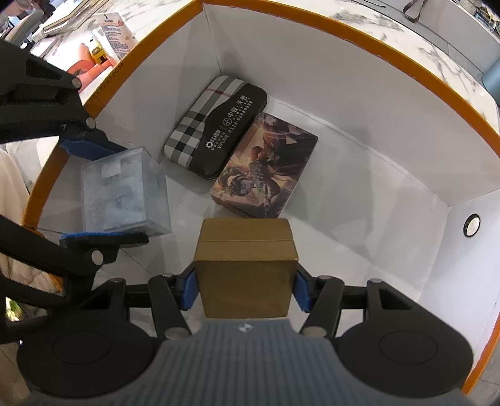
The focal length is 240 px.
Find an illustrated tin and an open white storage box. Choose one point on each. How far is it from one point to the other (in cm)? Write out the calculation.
Illustrated tin: pixel (266, 165), depth ≈ 18.0 cm
Open white storage box: pixel (391, 102), depth ≈ 13.3 cm
Gap in the image plane ≈ 9.9 cm
Depth gap = 18.0 - 13.3 = 4.7 cm
Straight-line distance = sqrt(gap in the image plane^2 + depth gap^2) = sqrt(9.9^2 + 4.7^2) = 11.0 cm
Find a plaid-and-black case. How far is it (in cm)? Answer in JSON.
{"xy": [216, 131], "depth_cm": 19.1}
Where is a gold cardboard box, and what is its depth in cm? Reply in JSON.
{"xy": [245, 265], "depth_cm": 11.5}
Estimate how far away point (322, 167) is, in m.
0.200
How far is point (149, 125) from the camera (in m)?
0.170
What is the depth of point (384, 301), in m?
0.076
